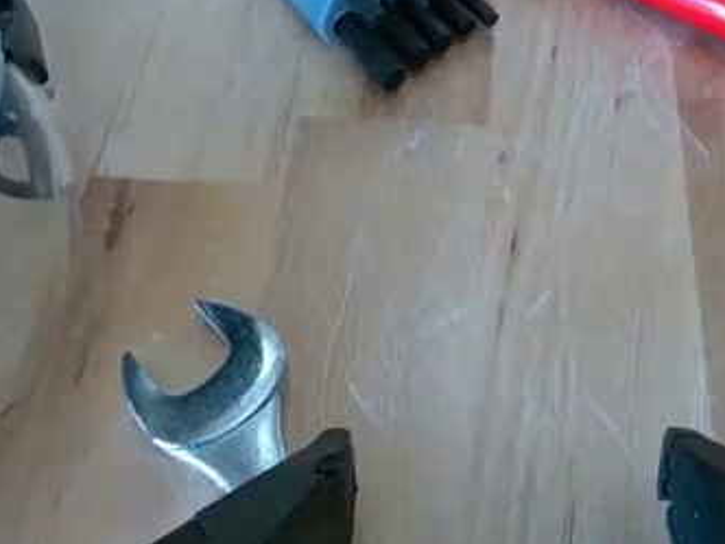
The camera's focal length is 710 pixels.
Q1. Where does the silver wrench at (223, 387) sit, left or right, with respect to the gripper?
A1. Confirmed: left.

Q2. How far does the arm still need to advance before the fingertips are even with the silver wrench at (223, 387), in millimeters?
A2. Estimated 21 millimeters.

